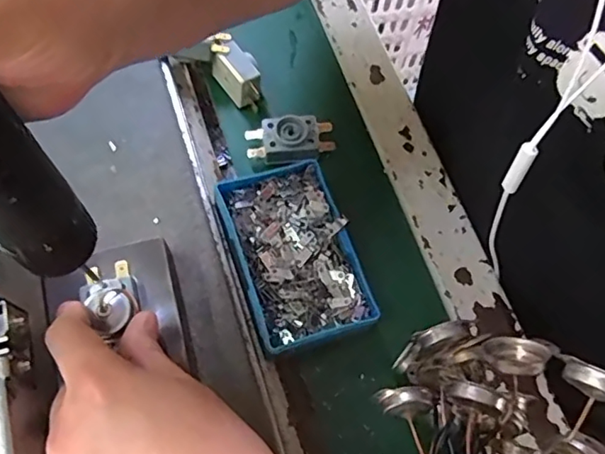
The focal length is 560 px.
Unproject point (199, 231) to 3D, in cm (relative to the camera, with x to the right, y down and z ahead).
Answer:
(-6.2, 0.3, 33.6)

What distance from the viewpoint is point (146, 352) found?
252 millimetres

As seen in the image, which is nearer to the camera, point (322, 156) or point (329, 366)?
point (329, 366)

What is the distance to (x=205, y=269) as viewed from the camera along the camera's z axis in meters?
0.327

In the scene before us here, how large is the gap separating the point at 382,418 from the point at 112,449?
0.592 feet

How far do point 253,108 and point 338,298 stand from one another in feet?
0.511

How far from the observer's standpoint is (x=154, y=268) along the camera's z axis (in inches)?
11.80

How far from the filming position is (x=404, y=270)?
36.3 cm

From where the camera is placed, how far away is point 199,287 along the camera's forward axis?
1.046 feet

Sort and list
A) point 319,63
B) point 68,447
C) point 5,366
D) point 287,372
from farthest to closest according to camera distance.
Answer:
point 319,63
point 287,372
point 5,366
point 68,447

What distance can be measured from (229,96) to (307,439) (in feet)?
0.808

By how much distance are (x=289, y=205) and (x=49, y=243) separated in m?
0.177

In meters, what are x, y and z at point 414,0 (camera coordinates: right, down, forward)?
(0.139, -0.280, 0.706)

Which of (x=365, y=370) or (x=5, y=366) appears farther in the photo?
(x=365, y=370)

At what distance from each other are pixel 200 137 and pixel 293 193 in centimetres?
8.5

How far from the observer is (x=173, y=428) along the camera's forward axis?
19.7cm

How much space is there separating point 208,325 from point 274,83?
0.205 metres

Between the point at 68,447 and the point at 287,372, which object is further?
the point at 287,372

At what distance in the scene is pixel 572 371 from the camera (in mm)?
208

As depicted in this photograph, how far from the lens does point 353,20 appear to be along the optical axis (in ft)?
1.449

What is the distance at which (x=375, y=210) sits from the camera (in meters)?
0.381

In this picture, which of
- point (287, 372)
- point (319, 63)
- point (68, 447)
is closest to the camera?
point (68, 447)

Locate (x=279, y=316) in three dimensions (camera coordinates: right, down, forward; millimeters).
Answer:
(-14, 54, 330)
